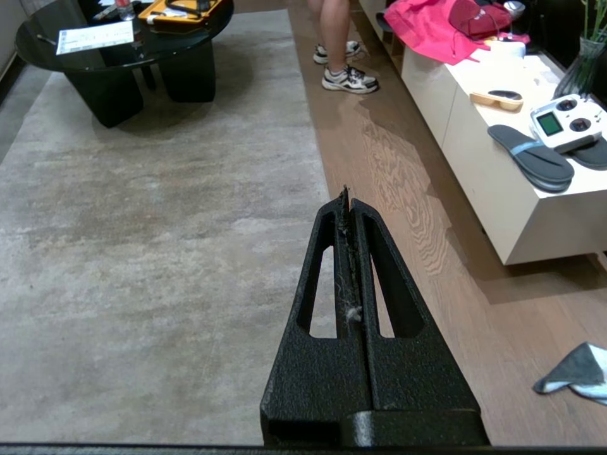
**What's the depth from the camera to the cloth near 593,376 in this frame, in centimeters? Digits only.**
108.7

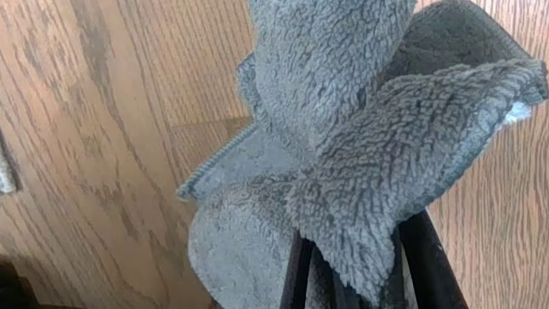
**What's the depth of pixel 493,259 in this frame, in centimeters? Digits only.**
48.7

